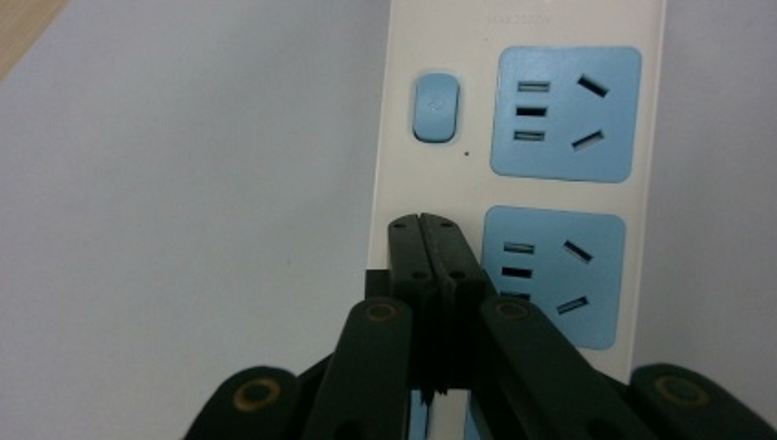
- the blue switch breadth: 0.011 meters
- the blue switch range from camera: 0.108 meters
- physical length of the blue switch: 0.018 meters
